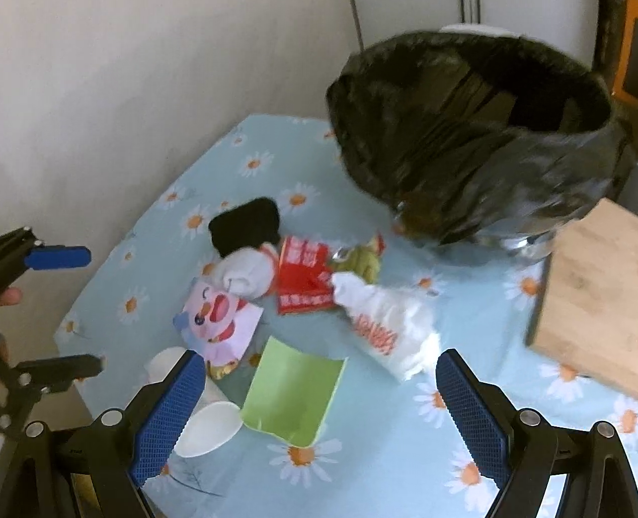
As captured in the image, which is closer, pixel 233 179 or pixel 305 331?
pixel 305 331

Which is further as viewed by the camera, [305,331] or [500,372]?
[305,331]

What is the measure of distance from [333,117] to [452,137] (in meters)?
0.10

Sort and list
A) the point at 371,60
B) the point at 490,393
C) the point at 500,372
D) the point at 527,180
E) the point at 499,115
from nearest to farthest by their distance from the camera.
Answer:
the point at 490,393 < the point at 527,180 < the point at 500,372 < the point at 371,60 < the point at 499,115

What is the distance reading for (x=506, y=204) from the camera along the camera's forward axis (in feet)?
0.58

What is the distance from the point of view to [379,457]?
0.22 metres

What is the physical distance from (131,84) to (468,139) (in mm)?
531

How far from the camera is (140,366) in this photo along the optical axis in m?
0.31

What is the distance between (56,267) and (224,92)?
1.745 ft

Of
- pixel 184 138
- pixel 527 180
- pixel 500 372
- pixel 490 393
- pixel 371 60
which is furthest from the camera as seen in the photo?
pixel 184 138

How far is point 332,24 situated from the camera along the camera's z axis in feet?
2.42

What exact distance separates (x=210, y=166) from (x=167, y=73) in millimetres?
208

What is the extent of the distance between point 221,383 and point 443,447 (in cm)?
21.9

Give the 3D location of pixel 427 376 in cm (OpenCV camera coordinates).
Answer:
(9.6, 10.3, 24.8)

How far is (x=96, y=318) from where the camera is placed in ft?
1.23

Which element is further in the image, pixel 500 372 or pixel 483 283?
pixel 483 283

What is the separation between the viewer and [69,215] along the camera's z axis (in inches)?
15.40

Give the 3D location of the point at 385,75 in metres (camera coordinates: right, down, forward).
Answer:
(0.070, -0.193, 0.280)

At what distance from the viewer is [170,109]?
1.595 feet

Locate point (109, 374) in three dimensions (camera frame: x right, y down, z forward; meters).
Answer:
(-0.273, 0.148, 0.316)

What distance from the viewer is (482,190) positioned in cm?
17.5

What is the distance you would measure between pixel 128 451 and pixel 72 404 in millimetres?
628

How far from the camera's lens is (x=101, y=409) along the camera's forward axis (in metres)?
0.29
